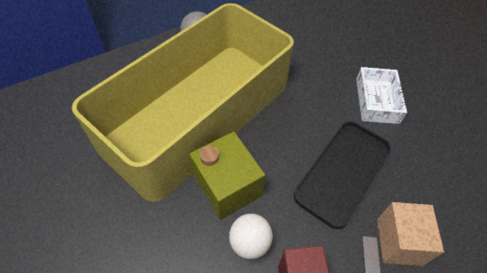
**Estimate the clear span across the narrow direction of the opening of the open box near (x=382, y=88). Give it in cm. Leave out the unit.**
6

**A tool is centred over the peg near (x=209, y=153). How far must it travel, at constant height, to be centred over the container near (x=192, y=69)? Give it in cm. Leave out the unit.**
13

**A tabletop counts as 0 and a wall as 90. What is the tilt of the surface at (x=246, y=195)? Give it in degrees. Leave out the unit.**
90

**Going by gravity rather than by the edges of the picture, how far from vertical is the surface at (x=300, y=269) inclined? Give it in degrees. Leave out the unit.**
90

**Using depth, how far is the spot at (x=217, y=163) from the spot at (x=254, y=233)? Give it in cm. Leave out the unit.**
10

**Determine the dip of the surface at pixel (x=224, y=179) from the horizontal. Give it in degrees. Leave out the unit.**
0

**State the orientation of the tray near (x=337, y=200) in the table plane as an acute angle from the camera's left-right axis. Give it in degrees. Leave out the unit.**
53

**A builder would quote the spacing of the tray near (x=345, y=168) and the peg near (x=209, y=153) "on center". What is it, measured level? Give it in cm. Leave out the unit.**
20

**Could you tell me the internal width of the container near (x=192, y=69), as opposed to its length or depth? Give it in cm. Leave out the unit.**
14

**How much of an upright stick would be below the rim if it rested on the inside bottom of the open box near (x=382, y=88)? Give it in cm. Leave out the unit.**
3

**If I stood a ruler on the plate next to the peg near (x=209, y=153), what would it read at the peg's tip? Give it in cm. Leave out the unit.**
1

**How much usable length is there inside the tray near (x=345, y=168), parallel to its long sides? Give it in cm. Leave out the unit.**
17

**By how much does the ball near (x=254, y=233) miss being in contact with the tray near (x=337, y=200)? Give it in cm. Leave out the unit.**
6

